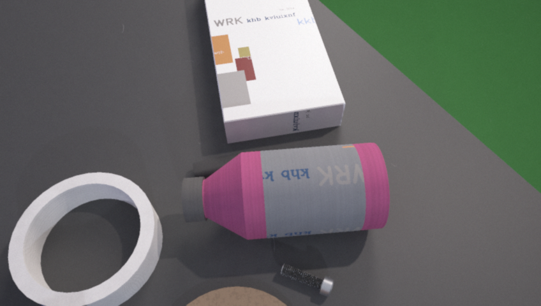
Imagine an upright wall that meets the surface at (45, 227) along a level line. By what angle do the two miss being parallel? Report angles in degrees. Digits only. 0
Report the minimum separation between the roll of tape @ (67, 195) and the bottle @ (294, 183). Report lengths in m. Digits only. 0.02
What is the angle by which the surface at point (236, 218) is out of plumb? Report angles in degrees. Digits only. 26
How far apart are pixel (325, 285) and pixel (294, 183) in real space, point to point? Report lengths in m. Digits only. 0.07
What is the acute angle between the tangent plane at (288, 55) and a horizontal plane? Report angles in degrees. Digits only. 0
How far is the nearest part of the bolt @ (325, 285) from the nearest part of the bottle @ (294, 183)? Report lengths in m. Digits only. 0.02
